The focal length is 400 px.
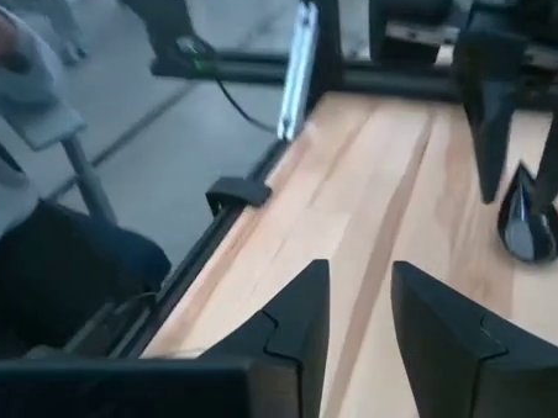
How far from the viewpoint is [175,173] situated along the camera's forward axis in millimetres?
1878

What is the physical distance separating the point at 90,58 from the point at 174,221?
2.19 meters

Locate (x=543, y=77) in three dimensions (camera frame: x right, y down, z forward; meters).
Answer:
(0.139, -0.070, 0.197)

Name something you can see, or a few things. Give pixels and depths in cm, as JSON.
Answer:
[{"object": "teardrop plate", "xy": [531, 228], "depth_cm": 29.2}]

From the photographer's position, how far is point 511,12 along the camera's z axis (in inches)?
7.19

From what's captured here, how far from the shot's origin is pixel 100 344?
0.869 ft

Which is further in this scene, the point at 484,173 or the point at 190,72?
the point at 190,72

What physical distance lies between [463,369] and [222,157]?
6.191 feet

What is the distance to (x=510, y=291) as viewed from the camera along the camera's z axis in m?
0.27

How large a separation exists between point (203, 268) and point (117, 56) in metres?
3.23

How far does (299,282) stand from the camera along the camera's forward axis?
0.294ft

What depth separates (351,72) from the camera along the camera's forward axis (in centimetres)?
51.6

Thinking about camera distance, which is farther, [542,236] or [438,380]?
[542,236]

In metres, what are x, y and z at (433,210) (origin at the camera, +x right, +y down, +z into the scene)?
(0.136, 0.001, 0.341)

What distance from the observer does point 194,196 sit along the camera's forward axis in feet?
5.65

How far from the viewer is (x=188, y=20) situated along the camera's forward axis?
57.5 centimetres

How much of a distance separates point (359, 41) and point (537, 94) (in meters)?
0.23

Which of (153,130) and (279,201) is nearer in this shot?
(279,201)
